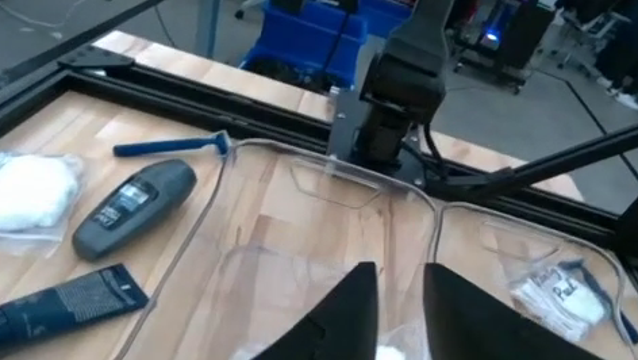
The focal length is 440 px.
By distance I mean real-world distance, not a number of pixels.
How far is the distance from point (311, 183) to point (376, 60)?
0.504 feet

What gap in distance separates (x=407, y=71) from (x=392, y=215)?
0.16 meters

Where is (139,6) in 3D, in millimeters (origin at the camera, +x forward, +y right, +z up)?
(2894, -1098, 1070)

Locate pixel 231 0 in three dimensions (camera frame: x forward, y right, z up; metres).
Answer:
(3.410, -0.634, 1.323)

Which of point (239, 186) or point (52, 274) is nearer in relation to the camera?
point (52, 274)

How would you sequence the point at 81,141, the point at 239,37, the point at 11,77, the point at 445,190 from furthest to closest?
the point at 239,37 → the point at 11,77 → the point at 445,190 → the point at 81,141

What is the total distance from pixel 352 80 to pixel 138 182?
7.155 feet

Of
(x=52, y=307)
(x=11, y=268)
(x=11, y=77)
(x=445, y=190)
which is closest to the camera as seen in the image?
(x=52, y=307)

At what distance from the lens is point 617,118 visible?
3859 mm

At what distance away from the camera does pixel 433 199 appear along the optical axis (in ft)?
1.79

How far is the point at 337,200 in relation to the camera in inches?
19.50

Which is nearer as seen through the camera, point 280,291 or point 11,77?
point 280,291

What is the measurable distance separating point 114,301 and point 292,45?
2.23 m

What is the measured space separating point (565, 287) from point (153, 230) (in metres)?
0.41

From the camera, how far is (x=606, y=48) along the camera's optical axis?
424.1cm

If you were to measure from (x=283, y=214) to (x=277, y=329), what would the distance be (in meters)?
0.14

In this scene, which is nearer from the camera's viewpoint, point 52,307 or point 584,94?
point 52,307

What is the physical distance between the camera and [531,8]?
135.10 inches

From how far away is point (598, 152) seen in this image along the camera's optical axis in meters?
0.49

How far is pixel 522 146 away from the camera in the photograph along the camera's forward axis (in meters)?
2.83

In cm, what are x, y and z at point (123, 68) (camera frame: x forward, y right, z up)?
(56.5, -23.5, 13.4)

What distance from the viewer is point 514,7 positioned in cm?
357.8

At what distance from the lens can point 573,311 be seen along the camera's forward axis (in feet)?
1.35
